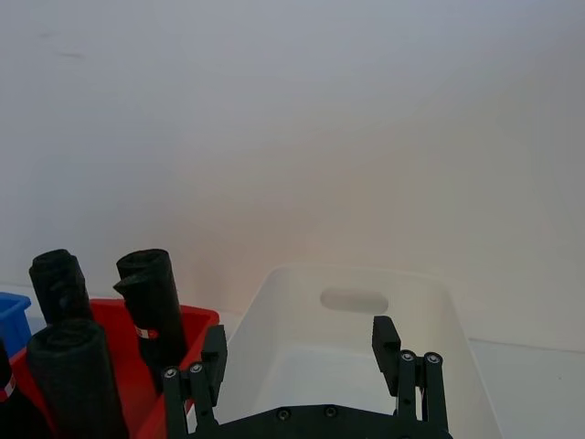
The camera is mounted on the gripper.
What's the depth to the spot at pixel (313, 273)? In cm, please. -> I'd estimate 41.9 cm.
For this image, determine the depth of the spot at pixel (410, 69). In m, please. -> Looks like 0.364 m.
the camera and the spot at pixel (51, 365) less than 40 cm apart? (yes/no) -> Yes.
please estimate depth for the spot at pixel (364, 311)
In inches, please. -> Close to 16.5 in.
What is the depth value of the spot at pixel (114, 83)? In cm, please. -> I'd say 43.7 cm.
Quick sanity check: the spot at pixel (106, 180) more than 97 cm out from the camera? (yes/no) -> No.
